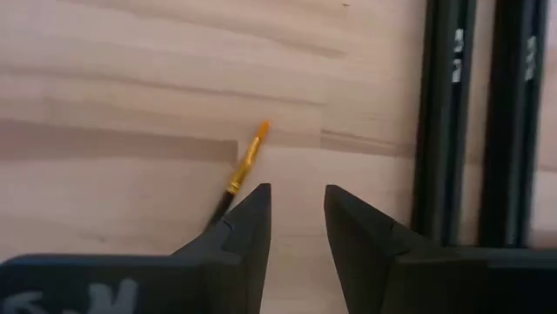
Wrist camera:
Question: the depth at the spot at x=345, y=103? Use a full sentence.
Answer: The spot at x=345, y=103 sits 17.5 cm from the camera.

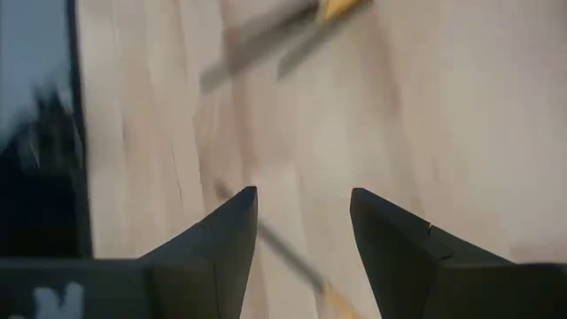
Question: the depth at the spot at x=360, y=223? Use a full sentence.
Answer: The spot at x=360, y=223 sits 9.5 cm from the camera.

